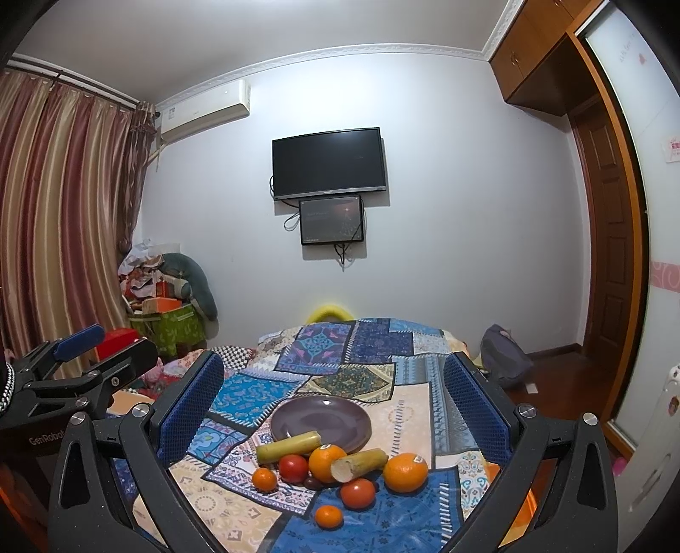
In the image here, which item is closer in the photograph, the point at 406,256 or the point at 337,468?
the point at 337,468

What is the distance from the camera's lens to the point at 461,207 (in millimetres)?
1525

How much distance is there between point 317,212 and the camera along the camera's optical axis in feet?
5.222

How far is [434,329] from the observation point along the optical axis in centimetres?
91.2

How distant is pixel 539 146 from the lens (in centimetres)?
134.5

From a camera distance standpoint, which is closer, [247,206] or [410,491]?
[410,491]

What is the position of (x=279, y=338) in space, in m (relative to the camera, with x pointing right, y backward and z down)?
(-0.209, -0.996, 0.218)

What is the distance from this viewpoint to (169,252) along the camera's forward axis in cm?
175.0

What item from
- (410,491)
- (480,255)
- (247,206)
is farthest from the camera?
(247,206)

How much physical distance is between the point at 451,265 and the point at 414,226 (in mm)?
352

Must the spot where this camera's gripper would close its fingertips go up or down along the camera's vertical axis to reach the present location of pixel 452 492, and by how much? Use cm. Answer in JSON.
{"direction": "down", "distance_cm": 26.8}

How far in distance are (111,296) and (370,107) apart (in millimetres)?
2251

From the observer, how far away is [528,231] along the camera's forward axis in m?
1.461

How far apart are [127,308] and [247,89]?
1.881m

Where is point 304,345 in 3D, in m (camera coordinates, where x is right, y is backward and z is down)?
(-0.096, -0.865, 0.213)

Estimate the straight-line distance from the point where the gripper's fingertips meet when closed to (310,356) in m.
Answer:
0.718

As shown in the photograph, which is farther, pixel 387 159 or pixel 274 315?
pixel 274 315

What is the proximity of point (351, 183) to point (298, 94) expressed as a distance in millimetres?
862

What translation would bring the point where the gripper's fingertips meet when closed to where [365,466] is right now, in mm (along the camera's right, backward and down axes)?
(45, -175, 223)

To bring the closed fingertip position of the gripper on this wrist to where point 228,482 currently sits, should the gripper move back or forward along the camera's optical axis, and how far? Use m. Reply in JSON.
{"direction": "forward", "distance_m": 0.153}

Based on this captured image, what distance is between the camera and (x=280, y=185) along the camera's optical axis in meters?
1.612

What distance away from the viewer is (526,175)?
140.5 cm

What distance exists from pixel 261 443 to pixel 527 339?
78.41 inches

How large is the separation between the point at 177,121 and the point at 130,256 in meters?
1.185

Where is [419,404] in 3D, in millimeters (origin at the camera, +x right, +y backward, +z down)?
(183, -490, 256)

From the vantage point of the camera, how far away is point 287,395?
2.040 ft

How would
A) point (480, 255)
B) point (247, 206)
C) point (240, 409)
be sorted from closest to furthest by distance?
point (240, 409) < point (480, 255) < point (247, 206)
